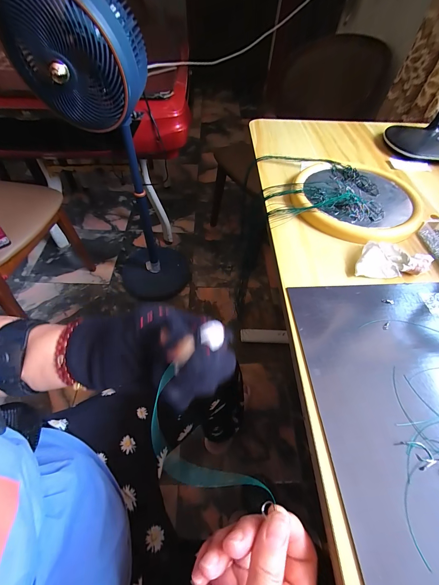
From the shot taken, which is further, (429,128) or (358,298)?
(429,128)

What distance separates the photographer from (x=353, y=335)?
0.264 metres

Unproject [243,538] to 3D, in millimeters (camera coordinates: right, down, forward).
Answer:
(16, 161, 173)

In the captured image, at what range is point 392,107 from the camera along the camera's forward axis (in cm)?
73.3

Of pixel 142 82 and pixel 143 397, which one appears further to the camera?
pixel 142 82

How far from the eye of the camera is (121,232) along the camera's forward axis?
1.562 metres

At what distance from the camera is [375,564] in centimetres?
16.9

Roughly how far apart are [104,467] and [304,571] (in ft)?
1.051

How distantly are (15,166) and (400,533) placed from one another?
210.6 centimetres

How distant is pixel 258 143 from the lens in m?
0.524

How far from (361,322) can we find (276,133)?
0.452 metres

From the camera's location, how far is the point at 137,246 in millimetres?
1506

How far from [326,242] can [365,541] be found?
0.952 feet

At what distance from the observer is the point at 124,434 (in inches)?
17.86

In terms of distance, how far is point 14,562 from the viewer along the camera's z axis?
211 millimetres

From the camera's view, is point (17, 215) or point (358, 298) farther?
point (17, 215)

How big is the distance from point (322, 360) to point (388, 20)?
1567 mm

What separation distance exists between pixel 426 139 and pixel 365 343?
1.609ft

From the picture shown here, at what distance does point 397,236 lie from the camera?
0.344m

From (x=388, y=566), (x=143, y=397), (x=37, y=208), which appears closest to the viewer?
(x=388, y=566)

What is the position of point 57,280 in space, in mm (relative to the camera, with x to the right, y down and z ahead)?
(-814, -60, 1329)

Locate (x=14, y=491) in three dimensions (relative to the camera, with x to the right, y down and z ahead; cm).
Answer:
(-17.4, 17.0, 22.5)

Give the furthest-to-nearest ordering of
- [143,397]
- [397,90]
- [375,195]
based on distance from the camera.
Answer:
[397,90] > [143,397] > [375,195]
